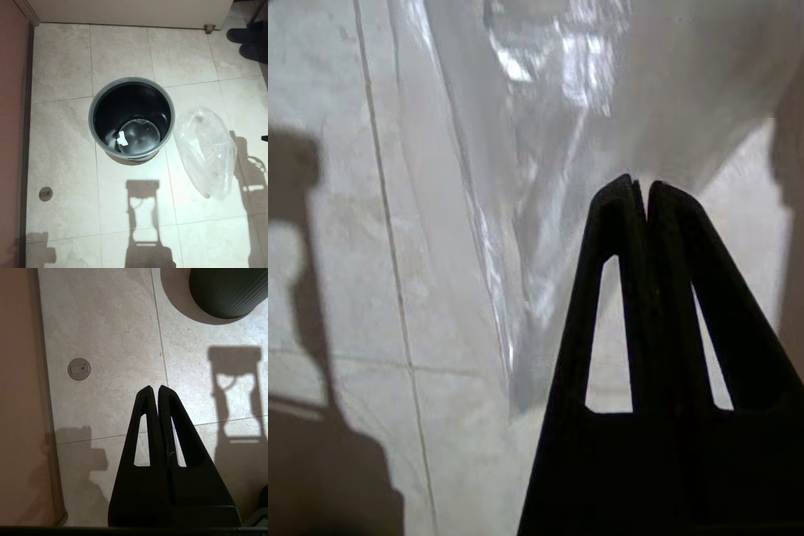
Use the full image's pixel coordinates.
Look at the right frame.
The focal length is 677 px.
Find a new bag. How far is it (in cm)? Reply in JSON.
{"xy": [596, 27], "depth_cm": 39.0}
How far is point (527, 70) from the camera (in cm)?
41.1
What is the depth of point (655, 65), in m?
0.392
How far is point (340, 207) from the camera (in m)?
0.488
